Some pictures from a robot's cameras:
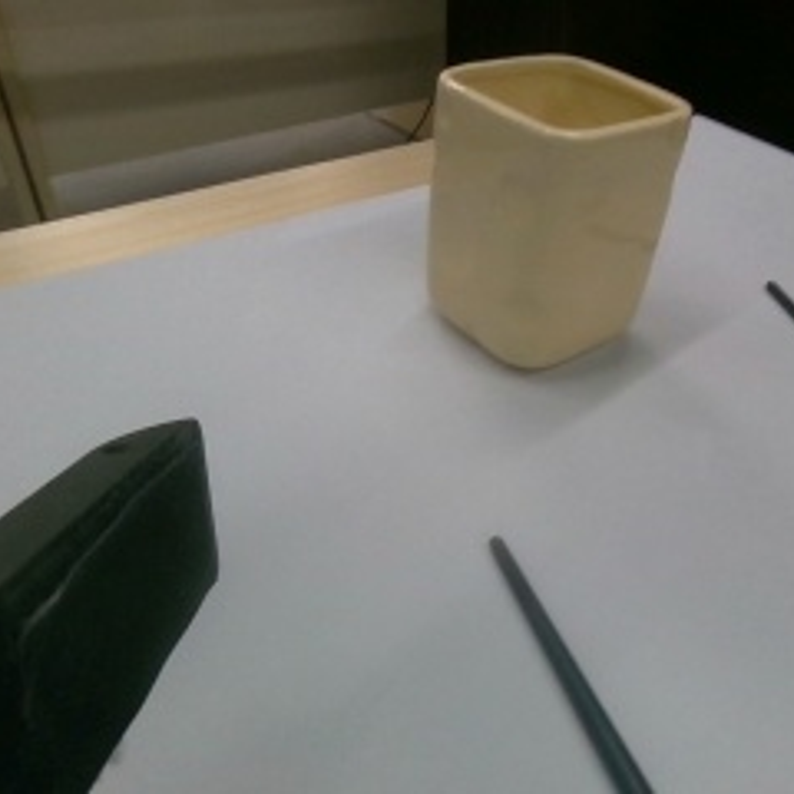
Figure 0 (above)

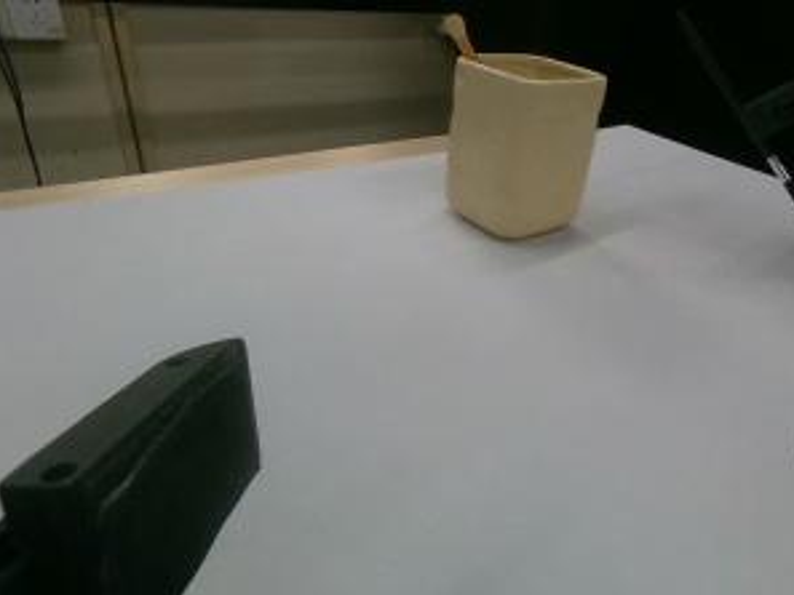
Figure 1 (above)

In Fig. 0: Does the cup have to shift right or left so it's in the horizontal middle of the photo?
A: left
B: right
A

